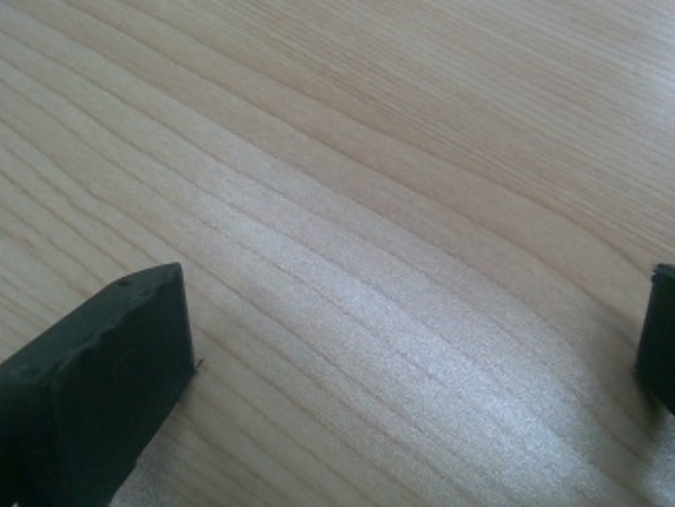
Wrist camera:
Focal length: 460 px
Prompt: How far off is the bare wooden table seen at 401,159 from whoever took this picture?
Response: 12.0 centimeters.

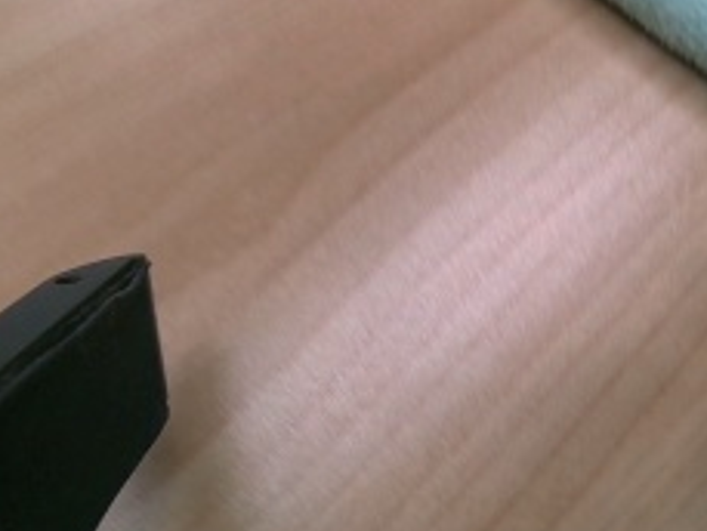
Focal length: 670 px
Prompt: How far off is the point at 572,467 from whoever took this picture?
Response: 9.9 centimeters.

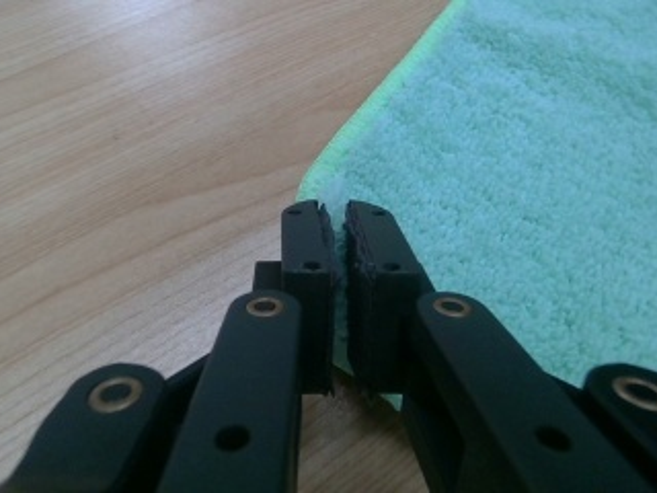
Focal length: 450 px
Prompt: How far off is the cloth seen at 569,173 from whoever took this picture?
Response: 12.2 centimeters.

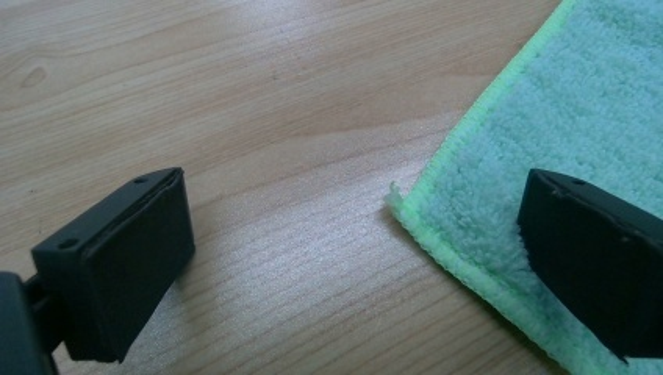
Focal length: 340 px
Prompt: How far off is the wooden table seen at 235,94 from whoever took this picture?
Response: 11.7 centimeters.

